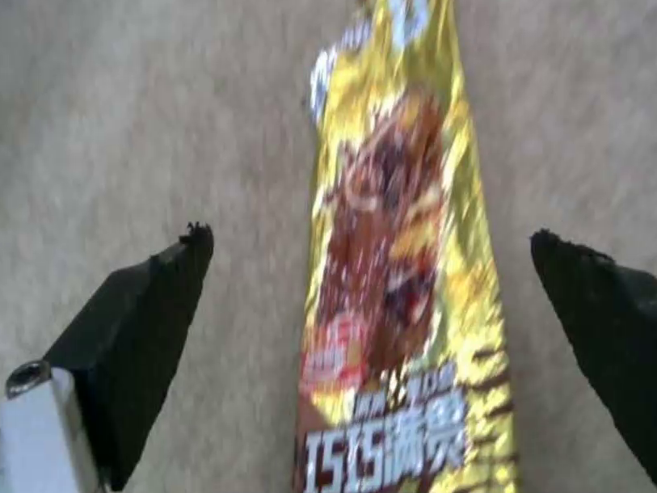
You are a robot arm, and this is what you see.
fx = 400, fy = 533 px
(1) distance camera the spot at (608, 121)
Round it. Spell it out.
Solution: fifteen centimetres
(2) From the camera's point of view, is the spot at (351, 102) more than 8 centimetres away? Yes or no?
Solution: yes
(3) How big is the depth gap between the spot at (512, 290) and the spot at (640, 299)? Round it. Spell it out.
Solution: six centimetres
(4) Of the spot at (519, 466) and the spot at (576, 56), which is a longer way from the camera?
Solution: the spot at (576, 56)
(5) Distance of the long yellow-brown snack wrapper at (398, 272) from the lens? Round it. Spell it out.
Solution: fourteen centimetres
(6) how about the spot at (617, 116), is it farther than 7 centimetres from the camera
Yes or no?
Solution: yes
